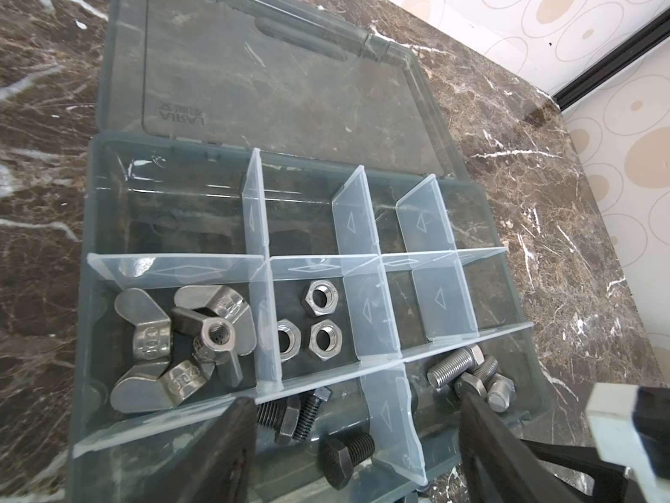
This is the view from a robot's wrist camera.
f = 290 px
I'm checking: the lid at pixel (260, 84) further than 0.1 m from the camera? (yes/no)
yes

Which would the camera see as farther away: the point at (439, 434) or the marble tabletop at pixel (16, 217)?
point at (439, 434)

